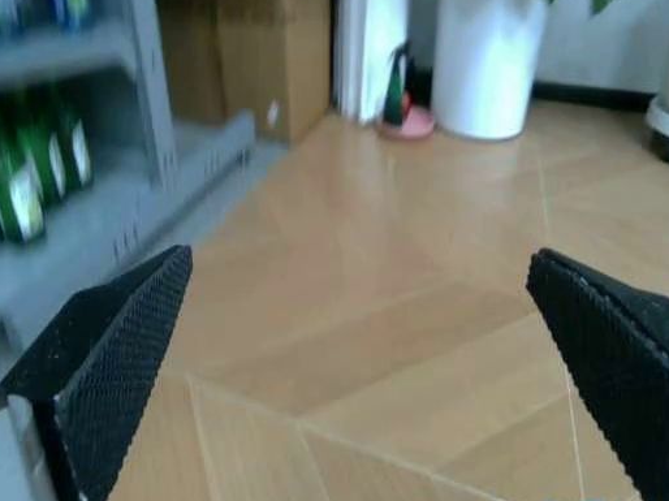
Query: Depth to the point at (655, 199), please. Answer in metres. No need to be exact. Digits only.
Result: 1.20
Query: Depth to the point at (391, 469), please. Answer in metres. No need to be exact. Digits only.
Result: 0.59
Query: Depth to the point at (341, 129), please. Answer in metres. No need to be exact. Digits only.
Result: 1.54
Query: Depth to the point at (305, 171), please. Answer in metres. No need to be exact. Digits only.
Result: 1.29
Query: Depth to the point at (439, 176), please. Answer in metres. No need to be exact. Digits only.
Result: 1.28
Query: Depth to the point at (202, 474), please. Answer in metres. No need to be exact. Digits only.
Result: 0.59
